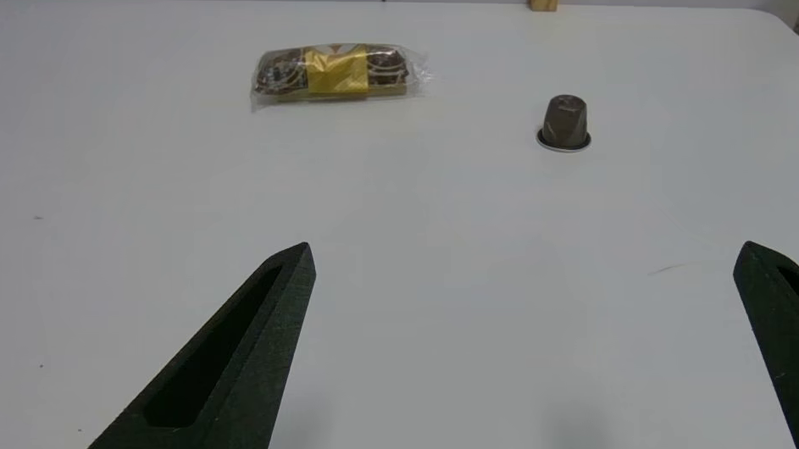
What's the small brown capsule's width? 2.8 centimetres.
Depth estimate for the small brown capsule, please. 34.3 centimetres.
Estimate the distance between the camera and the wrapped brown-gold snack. 38.2 centimetres.
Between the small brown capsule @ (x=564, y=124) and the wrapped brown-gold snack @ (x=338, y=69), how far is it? 16.4 centimetres.
